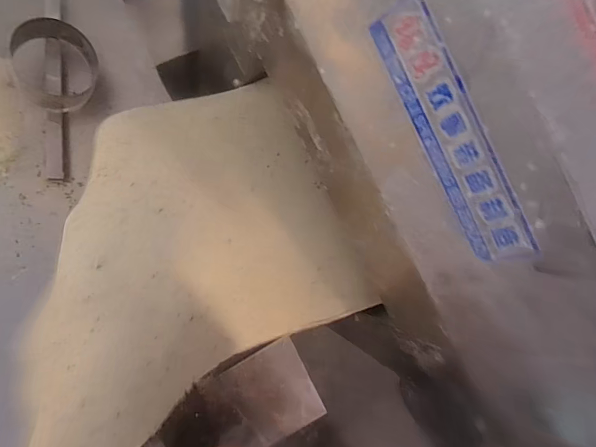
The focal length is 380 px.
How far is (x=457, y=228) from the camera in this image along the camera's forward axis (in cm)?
29.4

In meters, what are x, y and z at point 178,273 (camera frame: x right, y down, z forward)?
(-0.124, 0.051, 0.386)

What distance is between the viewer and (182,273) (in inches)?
15.37

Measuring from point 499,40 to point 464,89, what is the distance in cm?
3.2

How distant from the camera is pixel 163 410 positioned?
37.9 cm

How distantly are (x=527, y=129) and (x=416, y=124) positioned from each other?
0.069 metres

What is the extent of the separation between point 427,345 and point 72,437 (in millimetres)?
337

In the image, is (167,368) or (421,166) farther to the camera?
(167,368)

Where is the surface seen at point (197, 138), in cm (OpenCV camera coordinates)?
(-12.7, -10.7, 47.6)

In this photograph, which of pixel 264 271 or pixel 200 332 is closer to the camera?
pixel 200 332

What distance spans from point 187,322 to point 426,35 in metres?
0.333

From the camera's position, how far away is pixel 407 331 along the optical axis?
413mm

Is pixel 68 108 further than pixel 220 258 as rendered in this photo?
Yes

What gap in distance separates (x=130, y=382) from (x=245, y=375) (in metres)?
0.259

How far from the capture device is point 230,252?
1.438ft

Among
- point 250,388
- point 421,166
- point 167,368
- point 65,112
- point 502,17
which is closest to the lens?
point 502,17

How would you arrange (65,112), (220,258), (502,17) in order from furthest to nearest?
(65,112) > (220,258) > (502,17)

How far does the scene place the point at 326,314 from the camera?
0.496 meters

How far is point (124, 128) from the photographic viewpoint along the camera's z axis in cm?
43.8

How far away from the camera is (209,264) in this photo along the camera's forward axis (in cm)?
41.9

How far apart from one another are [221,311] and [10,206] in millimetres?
358

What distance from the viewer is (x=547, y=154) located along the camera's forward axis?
24.3 centimetres

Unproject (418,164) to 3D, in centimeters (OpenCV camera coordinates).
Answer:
(8.9, -4.4, 29.6)
